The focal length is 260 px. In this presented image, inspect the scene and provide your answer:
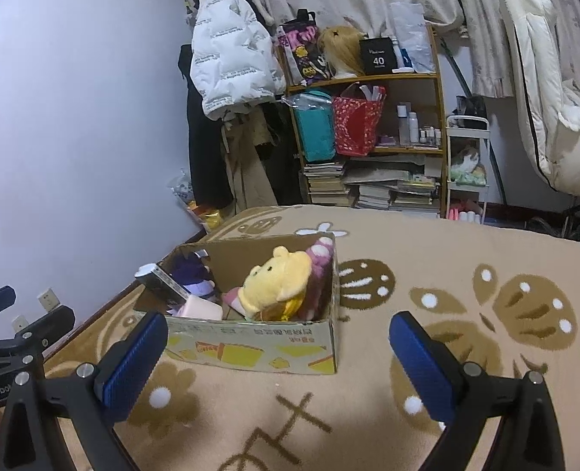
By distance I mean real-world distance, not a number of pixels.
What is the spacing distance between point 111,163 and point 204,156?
1.517ft

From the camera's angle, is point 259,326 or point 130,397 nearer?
point 130,397

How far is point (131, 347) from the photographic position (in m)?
0.072

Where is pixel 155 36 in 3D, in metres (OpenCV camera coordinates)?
(-0.718, -1.093, 1.001)

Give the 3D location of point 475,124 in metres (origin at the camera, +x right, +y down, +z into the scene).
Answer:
(0.746, -0.441, 0.797)

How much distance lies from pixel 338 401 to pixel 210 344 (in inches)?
6.38

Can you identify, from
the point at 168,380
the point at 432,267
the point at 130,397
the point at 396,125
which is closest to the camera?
the point at 130,397

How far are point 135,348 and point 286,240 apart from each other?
29.0 cm

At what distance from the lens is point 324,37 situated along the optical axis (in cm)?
95.2

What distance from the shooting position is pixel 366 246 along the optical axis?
48.7cm

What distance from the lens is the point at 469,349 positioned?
0.256 metres

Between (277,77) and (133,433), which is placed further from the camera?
(277,77)

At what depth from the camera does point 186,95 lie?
1253mm

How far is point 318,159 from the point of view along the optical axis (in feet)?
3.902

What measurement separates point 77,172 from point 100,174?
0.117m

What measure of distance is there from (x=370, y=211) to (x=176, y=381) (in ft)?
1.764

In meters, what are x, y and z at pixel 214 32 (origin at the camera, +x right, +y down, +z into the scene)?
(-0.295, -0.825, 0.807)

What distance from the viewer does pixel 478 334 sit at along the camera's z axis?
267 mm

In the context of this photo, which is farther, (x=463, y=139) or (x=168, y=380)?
(x=463, y=139)

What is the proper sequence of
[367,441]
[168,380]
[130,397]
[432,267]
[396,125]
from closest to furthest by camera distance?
1. [130,397]
2. [367,441]
3. [168,380]
4. [432,267]
5. [396,125]

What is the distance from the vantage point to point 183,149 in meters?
1.315

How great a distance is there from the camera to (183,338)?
0.285 meters

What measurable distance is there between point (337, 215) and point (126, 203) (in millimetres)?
1028
